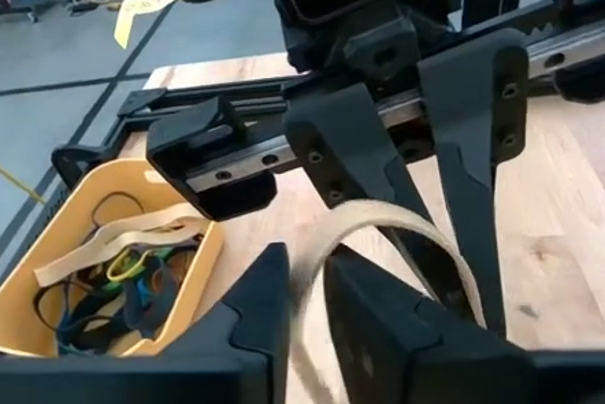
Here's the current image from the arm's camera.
Measured at the fingertips, my distance to the workstation at [593, 196] is 0.39 meters.
